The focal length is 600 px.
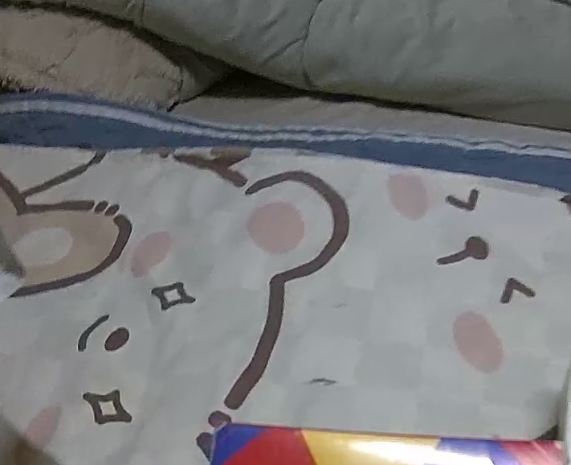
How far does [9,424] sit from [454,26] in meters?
0.546

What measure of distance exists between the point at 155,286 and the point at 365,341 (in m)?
0.166

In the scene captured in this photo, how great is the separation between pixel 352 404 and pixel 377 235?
13.7 cm

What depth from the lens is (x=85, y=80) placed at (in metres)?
0.626

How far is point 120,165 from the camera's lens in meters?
0.552

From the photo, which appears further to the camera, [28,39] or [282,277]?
[28,39]

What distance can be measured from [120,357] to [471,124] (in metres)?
0.414

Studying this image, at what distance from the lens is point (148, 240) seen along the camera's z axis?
47.6 centimetres

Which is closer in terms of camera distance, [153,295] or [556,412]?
[556,412]

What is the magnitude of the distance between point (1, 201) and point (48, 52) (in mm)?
188

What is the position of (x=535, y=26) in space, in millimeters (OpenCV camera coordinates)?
(251, -228, 565)

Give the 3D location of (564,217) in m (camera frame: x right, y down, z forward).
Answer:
(0.207, -0.016, 0.413)

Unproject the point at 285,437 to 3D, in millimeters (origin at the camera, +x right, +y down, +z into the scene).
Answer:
(-1, 45, 125)

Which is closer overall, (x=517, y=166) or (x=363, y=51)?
(x=517, y=166)

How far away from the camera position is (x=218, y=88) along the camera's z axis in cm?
73.6

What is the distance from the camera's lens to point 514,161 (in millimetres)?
495

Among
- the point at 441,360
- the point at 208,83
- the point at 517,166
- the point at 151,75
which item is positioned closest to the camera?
the point at 441,360

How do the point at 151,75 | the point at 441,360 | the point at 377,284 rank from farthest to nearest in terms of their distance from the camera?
the point at 151,75 > the point at 377,284 > the point at 441,360

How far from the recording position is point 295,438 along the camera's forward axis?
0.409 ft

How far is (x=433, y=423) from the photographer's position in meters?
0.319

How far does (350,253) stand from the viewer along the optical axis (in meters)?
0.421

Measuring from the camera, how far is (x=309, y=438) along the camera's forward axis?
124 mm

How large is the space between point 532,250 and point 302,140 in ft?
0.816
